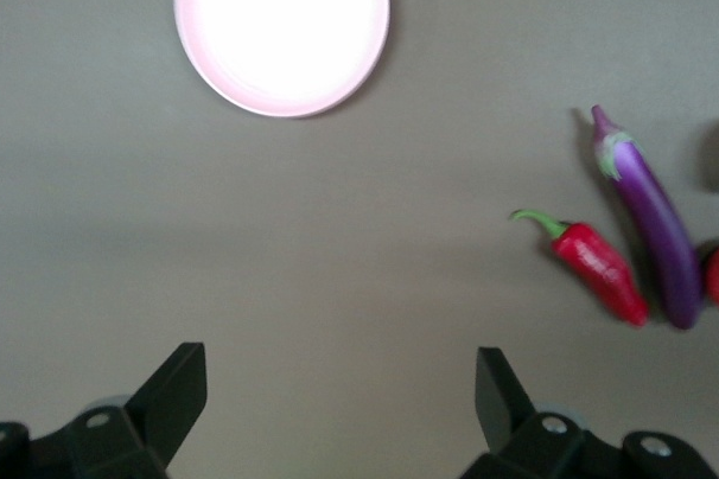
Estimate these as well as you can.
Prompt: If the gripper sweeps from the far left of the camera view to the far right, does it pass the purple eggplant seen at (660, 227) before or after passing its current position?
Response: after

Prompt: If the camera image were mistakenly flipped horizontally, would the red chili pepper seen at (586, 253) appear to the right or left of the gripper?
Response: left

